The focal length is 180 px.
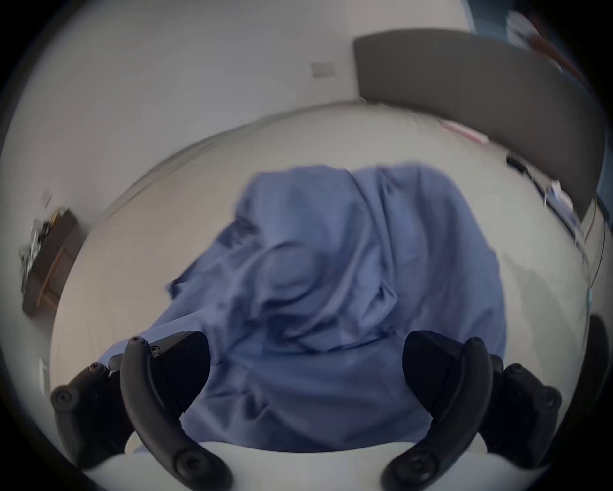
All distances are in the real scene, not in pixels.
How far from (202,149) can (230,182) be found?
1.802 feet

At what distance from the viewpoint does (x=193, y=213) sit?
30.7 centimetres

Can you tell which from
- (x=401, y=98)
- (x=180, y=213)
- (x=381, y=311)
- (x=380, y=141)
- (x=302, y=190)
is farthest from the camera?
(x=401, y=98)

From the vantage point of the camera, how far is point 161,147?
71.6 cm

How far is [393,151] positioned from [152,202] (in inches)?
26.83

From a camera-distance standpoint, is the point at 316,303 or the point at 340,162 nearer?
the point at 316,303

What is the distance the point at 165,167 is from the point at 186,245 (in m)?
0.793

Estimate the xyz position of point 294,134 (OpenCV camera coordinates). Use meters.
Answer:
(-0.040, -0.359, 0.514)

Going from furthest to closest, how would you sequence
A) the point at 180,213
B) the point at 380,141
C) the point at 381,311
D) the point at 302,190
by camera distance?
1. the point at 380,141
2. the point at 180,213
3. the point at 302,190
4. the point at 381,311

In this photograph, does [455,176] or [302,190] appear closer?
[302,190]

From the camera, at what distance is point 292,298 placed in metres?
0.112

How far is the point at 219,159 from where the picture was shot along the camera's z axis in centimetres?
50.1

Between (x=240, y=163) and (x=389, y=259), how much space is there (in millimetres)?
438

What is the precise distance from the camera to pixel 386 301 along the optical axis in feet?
0.374

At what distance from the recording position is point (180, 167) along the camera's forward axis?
58.9cm

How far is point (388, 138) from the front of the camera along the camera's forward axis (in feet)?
1.319

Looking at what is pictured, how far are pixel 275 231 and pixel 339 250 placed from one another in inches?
1.79

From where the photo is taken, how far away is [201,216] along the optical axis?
0.292m

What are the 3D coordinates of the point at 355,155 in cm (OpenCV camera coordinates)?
(10.4, -19.4, 34.7)

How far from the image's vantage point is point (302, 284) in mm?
114

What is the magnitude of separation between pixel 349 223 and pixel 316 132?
0.490 metres

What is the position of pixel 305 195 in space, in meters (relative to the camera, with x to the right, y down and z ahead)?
(-0.001, -0.041, 0.141)

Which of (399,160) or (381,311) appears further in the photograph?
(399,160)
